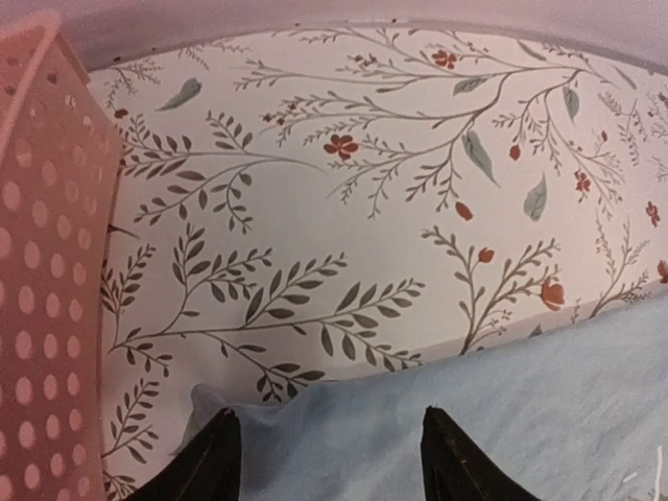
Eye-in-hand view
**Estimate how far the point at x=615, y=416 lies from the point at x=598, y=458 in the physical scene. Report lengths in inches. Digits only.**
1.0

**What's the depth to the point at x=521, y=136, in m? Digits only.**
0.175

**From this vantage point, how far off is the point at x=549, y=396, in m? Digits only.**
0.138

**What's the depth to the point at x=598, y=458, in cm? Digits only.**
12.8

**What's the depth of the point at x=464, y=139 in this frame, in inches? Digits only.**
6.8

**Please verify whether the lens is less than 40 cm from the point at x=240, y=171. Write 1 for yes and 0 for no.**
1

